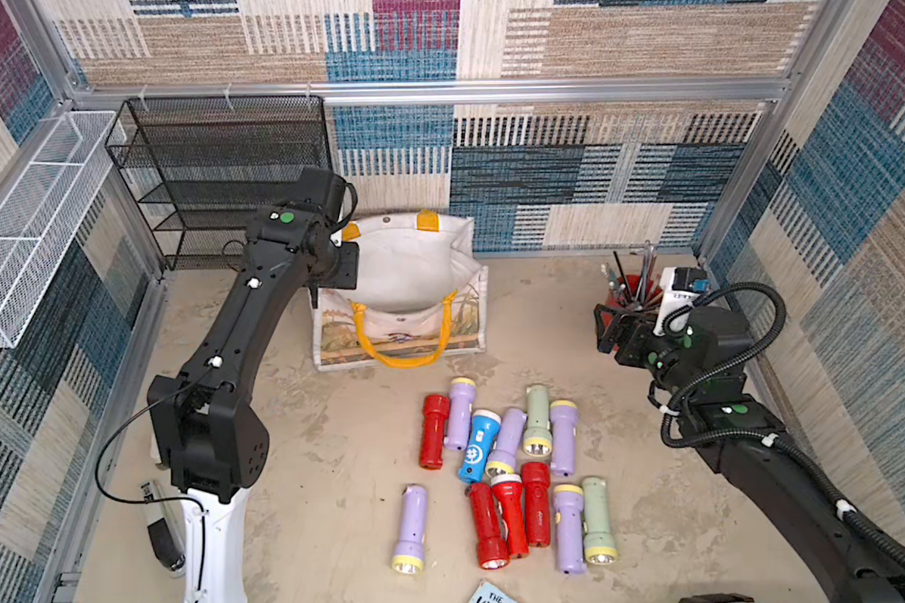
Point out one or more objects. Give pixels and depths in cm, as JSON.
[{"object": "purple flashlight", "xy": [564, 413], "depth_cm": 95.3}, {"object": "purple flashlight", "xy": [570, 508], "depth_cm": 86.2}, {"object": "purple flashlight", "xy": [461, 390], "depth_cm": 98.9}, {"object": "purple flashlight", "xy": [502, 459], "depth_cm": 90.2}, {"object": "blue flashlight", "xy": [483, 437], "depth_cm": 92.6}, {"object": "white wire mesh basket", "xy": [58, 184], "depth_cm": 87.0}]
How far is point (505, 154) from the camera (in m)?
1.091
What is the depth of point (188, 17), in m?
0.867
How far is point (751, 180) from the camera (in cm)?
109.5
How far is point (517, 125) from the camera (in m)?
1.043
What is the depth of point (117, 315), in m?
1.128
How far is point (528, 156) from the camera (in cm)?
109.2
